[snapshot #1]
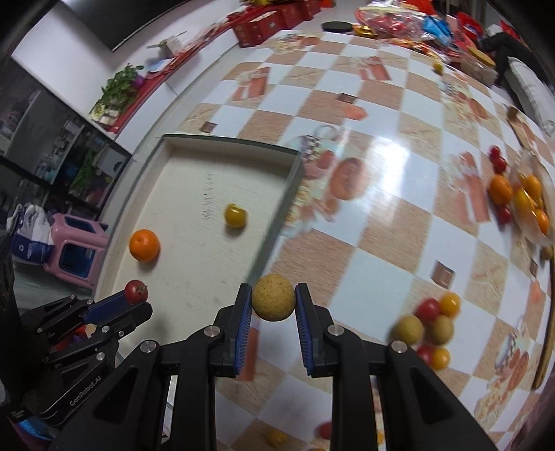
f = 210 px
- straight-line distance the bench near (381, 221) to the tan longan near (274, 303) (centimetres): 13.4
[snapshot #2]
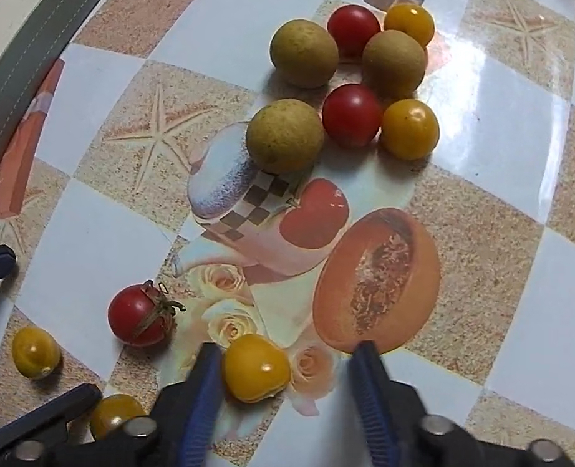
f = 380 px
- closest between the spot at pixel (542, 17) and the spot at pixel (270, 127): spot at pixel (270, 127)
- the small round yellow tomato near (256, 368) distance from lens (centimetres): 11.3
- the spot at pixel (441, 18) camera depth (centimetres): 15.1
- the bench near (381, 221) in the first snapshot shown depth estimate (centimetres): 18.2
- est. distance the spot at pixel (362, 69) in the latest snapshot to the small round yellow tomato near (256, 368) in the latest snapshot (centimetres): 12.3
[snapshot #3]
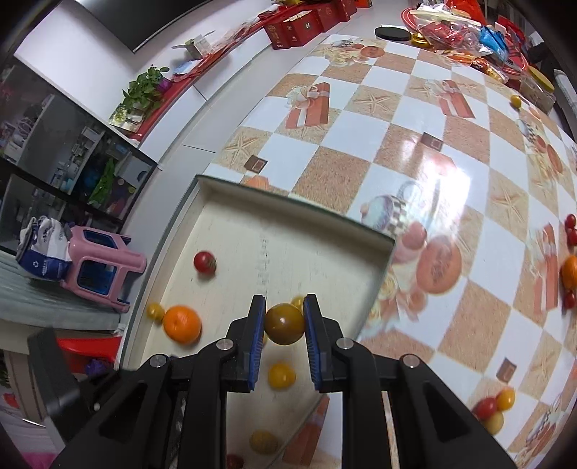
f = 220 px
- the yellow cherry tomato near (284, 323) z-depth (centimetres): 10.9
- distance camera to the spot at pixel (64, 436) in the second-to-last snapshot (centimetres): 10.4
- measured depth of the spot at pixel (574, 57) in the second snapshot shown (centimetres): 14.0
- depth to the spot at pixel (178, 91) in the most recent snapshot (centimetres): 104.2
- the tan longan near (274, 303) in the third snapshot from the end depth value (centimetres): 10.9
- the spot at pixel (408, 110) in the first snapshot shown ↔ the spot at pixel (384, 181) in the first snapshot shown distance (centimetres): 13.0
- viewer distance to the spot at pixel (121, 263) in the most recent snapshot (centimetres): 94.6
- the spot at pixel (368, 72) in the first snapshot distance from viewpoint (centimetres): 24.0
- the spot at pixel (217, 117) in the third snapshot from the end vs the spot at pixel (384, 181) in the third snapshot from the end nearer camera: spot at pixel (384, 181) in the third snapshot from the end
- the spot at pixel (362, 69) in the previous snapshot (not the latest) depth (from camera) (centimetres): 14.8
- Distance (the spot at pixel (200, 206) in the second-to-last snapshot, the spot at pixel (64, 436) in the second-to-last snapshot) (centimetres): 10.0
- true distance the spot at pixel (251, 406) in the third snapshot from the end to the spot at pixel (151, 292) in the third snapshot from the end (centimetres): 17.2
